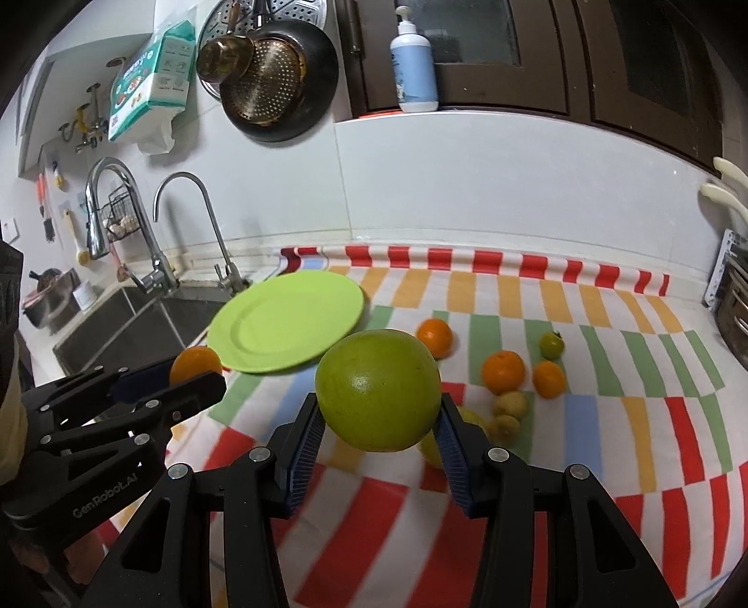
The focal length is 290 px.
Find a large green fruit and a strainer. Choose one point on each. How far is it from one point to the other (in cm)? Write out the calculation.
Large green fruit: at (377, 395), depth ≈ 9.1 cm
Strainer: at (276, 89), depth ≈ 30.4 cm
Offset in the image plane ≈ 39.8 cm
Depth offset = 30.4 - 9.1 = 21.3 cm
Straight-line distance = √(offset in the image plane² + depth offset²) = √(39.8² + 21.3²) = 45.1 cm
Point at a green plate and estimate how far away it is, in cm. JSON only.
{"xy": [285, 328], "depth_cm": 36.5}
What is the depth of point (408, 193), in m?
0.411
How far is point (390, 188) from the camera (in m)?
0.414
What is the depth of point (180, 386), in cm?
11.5
